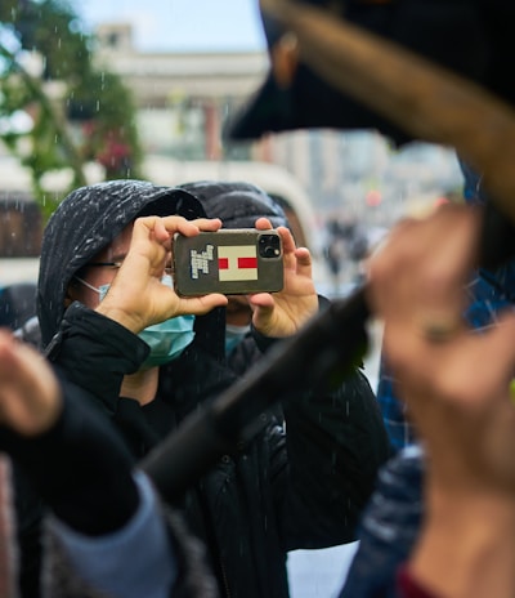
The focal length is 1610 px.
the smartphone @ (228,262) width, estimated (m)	0.09
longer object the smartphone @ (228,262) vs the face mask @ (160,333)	face mask
